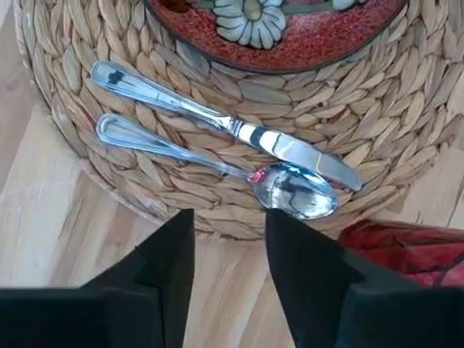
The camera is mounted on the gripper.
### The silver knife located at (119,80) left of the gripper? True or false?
true

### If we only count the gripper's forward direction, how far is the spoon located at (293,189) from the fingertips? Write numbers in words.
ten centimetres

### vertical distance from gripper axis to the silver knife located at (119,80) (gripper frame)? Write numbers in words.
up by four centimetres

